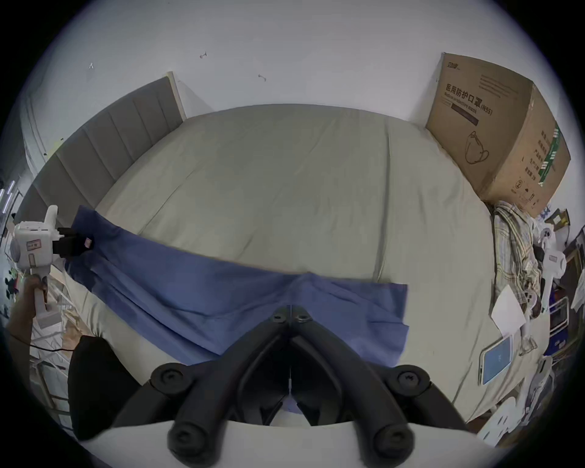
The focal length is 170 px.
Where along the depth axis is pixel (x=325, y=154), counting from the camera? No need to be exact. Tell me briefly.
0.42 m or so.
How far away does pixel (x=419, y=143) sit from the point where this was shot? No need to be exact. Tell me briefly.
Roughly 0.50 m.
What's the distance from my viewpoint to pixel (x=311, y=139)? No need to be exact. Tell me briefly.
I'd estimate 0.47 m.
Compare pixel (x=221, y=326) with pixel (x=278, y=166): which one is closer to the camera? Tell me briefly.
The nearer one is pixel (x=221, y=326).
